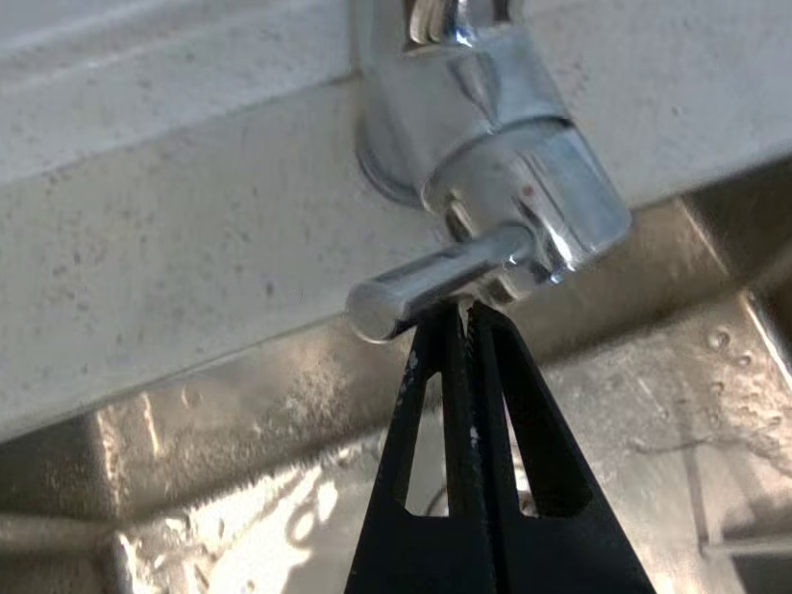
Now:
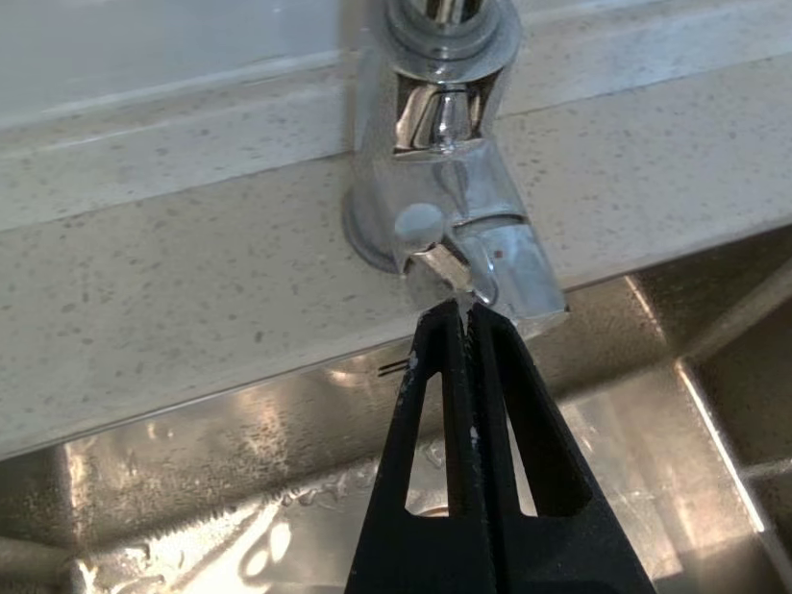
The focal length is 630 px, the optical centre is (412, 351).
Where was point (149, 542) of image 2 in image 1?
[188, 512]
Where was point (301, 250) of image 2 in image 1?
[311, 188]
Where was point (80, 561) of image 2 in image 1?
[120, 534]
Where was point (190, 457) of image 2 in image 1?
[220, 422]
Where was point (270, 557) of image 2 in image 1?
[317, 520]
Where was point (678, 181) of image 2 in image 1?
[748, 75]
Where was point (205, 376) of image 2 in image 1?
[213, 337]
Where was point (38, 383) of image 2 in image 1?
[34, 356]
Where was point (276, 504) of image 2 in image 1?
[316, 467]
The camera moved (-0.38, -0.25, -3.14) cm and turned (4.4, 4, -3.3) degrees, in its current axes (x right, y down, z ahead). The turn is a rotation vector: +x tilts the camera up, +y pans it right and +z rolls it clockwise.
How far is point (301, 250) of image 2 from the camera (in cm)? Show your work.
Same point in image 1: (311, 188)
Lens distortion: small
Without the rotation = (311, 188) rotated by (-4.4, -4, 3.3) degrees = (276, 230)
Disparity in x = 276 - 301 = -25 px
Pixels from centre = 276 - 412 = -136 px
Depth = (focal length * move right - pixels from centre * move ahead) / disparity = (630 * (-0.38) - (-136) * (-3.14)) / (-25) = (-239.4 - 427.04) / (-25) = -666.44 / (-25) = 26.7 cm
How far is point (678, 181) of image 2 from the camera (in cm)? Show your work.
Same point in image 1: (748, 75)
Lens distortion: small
Without the rotation = (748, 75) rotated by (-4.4, -4, 3.3) degrees = (698, 156)
Disparity in y = 156 - 181 = -25 px
Pixels from centre = 156 - 351 = -195 px
Depth = (focal length * move down - pixels from centre * move ahead) / disparity = (630 * (-0.25) - (-195) * (-3.14)) / (-25) = (-157.5 - 612.3) / (-25) = -769.8 / (-25) = 30.8 cm
